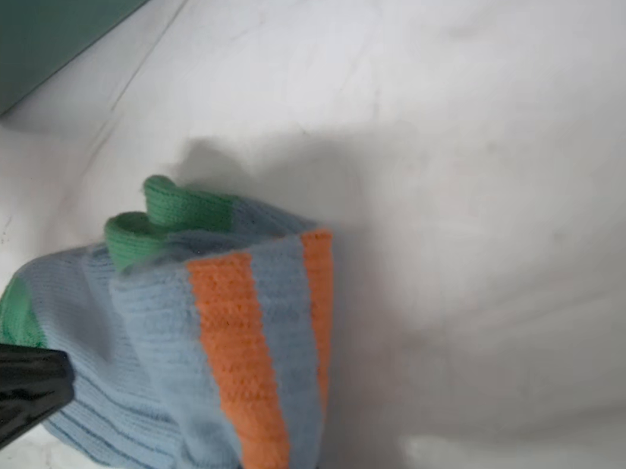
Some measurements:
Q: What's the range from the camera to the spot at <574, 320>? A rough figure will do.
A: That's 7 centimeters.
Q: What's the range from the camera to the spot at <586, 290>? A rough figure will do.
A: That's 7 centimeters.
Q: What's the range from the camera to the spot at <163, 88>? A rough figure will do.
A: That's 12 centimeters.
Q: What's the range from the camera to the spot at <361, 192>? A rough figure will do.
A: That's 9 centimeters.
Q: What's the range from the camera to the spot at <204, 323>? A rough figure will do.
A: That's 7 centimeters.
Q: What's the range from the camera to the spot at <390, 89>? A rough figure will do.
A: That's 8 centimeters.
